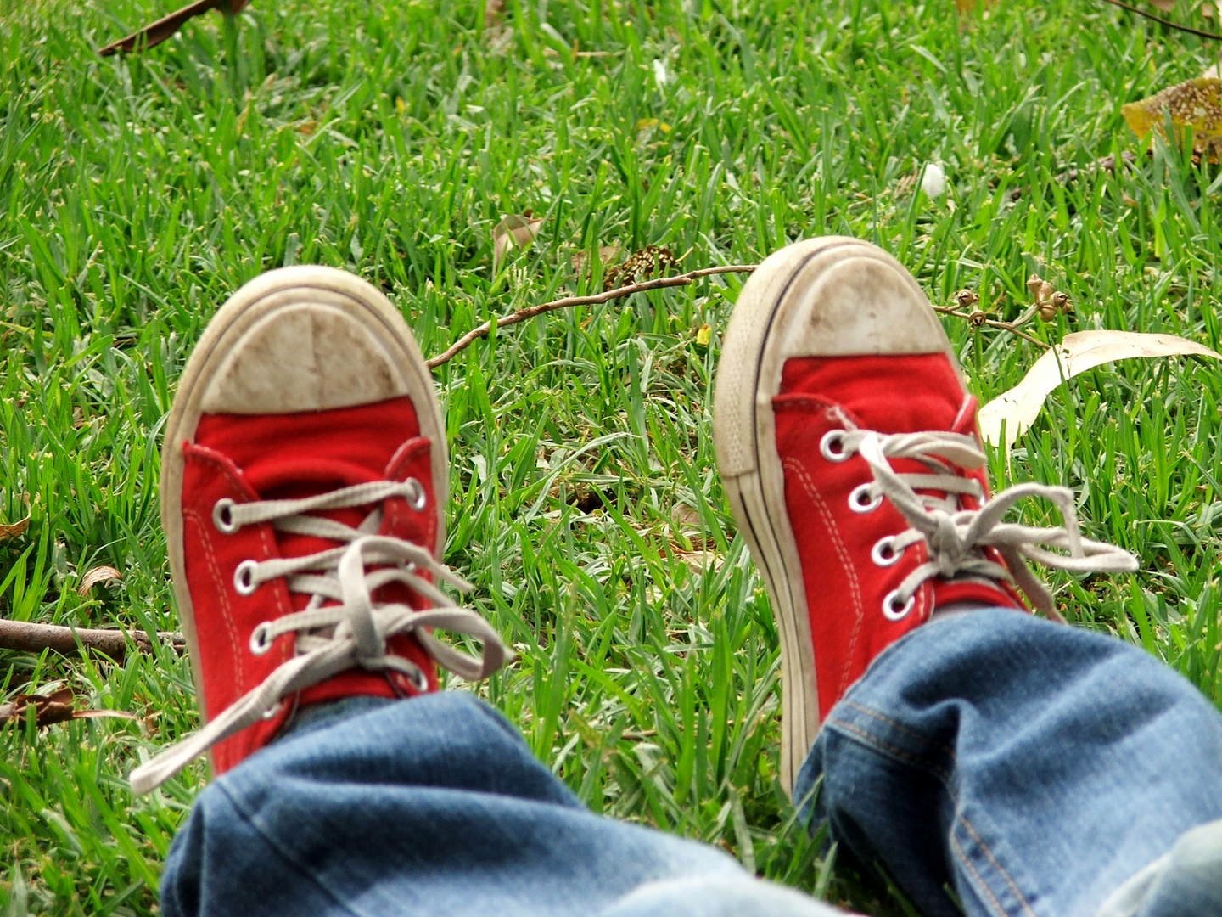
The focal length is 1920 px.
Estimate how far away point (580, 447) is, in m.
0.80
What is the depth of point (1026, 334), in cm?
82.2
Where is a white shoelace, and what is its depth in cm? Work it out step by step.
Pixel: (340, 621)
Opposite edges: (131, 775), (424, 548)
Apparent size = sqrt((424 - 131)**2 + (775 - 548)**2) = 371 px
Real size ~ 12.4 cm
Depth = focal length * real size / apparent size = 1920 * 12.4 / 371 = 64.2 cm
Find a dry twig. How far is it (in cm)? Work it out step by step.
Pixel: (580, 300)
Opposite edges: (428, 362), (753, 264)
Apparent size = sqrt((753 - 428)**2 + (362 - 264)**2) = 339 px
Real size ~ 14.5 cm
Depth = focal length * real size / apparent size = 1920 * 14.5 / 339 = 82.1 cm
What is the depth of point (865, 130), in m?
0.97
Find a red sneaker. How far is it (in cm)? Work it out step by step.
Pixel: (866, 471)
Opposite edges: (807, 241), (899, 632)
Apparent size = sqrt((899 - 807)**2 + (632 - 241)**2) = 402 px
Real size ~ 14.8 cm
Depth = focal length * real size / apparent size = 1920 * 14.8 / 402 = 70.7 cm
